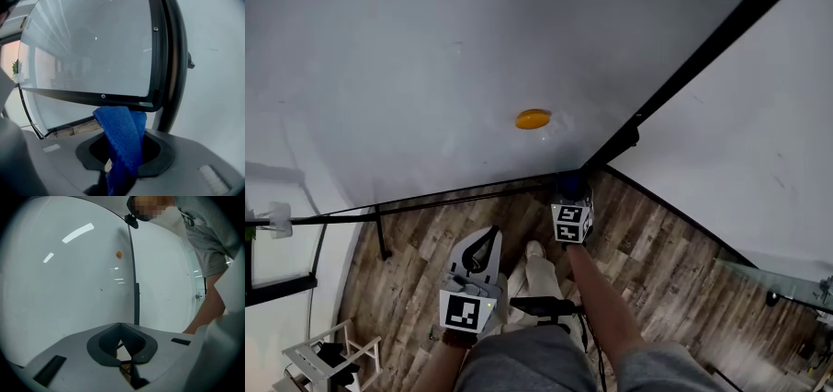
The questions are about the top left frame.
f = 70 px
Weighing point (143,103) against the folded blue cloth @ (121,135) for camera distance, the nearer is the folded blue cloth @ (121,135).
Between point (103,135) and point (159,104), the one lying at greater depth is point (159,104).
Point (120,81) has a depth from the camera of 9.2 cm.
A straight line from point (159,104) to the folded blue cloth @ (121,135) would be 7.4 cm long.
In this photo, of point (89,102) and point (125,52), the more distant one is point (89,102).
